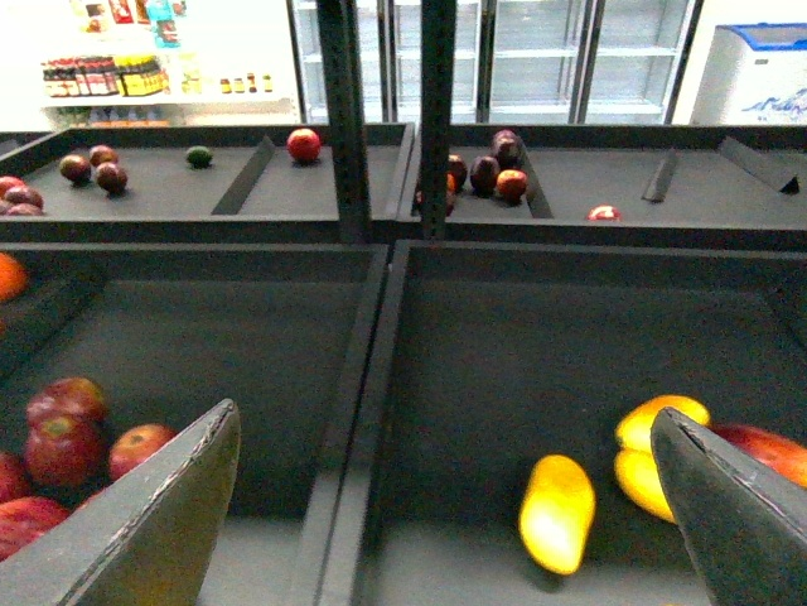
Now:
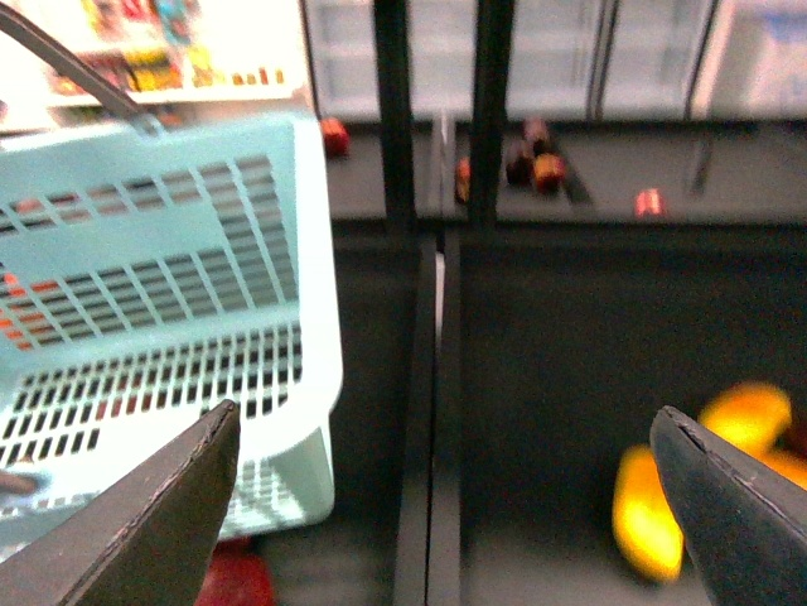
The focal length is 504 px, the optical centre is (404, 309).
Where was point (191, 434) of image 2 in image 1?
on the gripper
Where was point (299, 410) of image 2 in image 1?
moved
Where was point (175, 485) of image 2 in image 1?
on the gripper
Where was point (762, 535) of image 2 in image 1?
on the gripper
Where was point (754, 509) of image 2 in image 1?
on the gripper
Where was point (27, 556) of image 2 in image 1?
on the gripper
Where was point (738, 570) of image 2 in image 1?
on the gripper
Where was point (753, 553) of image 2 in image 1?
on the gripper
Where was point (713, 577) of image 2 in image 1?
on the gripper
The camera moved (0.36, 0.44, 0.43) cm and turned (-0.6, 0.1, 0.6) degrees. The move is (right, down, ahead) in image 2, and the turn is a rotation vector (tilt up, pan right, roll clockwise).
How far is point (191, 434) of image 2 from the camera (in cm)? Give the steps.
Same point in image 1: it moves with the camera, so can't triangulate
Estimated depth ~ 8.5 cm
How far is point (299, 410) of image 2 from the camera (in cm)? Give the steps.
Same point in image 1: it moved, so can't triangulate
Estimated depth ~ 20.2 cm
